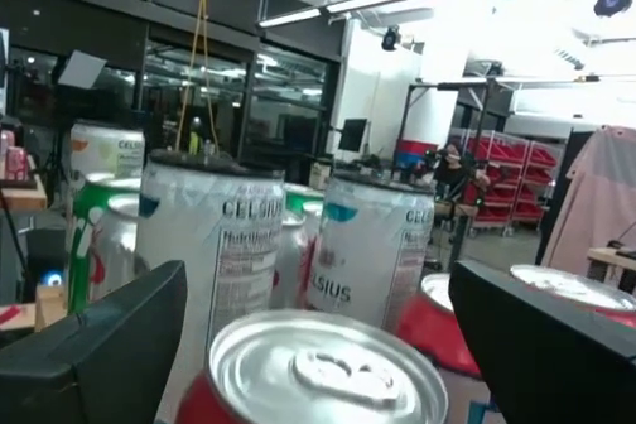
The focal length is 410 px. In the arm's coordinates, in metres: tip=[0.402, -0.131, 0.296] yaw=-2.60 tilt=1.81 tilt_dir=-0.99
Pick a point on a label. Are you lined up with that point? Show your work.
Label: at (476, 423)
Where the gripper would land if lowered vertically: (322, 321)
Offset right in the picture ≈ 0.057 m
Offset up in the picture ≈ 0.015 m, ignoring height (the point only appears below the landing spot because of the viewpoint)
Picture right, in the arm's axes = (cos(yaw), sin(yaw)) = (cos(-2.60), sin(-2.60)) = (-0.857, -0.516)
Picture up, in the arm's axes = (-sin(yaw), cos(yaw)) = (0.516, -0.857)
Move = offset right · picture right + offset up · picture up = 0.057 · (-0.857, -0.516) + 0.015 · (0.516, -0.857) = (-0.041, -0.042) m
Target = tip + move = (0.402, -0.131) + (-0.041, -0.042) = (0.361, -0.173) m
Length of the move = √((-0.041)² + (-0.042)²) = 0.059 m
Lined up (within 0.02 m)? 0.059 ≥ 0.02, so no
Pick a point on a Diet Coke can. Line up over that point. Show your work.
Diet Coke can: at (593, 295)
Where the gripper would land if lowered vertically: (322, 321)
Offset right in the picture ≈ 0.134 m
Offset up in the picture ≈ 0.077 m
Picture right, in the arm's axes = (cos(yaw), sin(yaw)) = (cos(-2.60), sin(-2.60)) = (-0.857, -0.516)
Picture up, in the arm's axes = (-sin(yaw), cos(yaw)) = (0.516, -0.857)
Move = offset right · picture right + offset up · picture up = 0.134 · (-0.857, -0.516) + 0.077 · (0.516, -0.857) = (-0.075, -0.135) m
Target = tip + move = (0.402, -0.131) + (-0.075, -0.135) = (0.327, -0.266) m
Length of the move = √((-0.075)² + (-0.135)²) = 0.154 m
Lined up to begin with (within 0.02 m)? 0.154 ≥ 0.02, so no
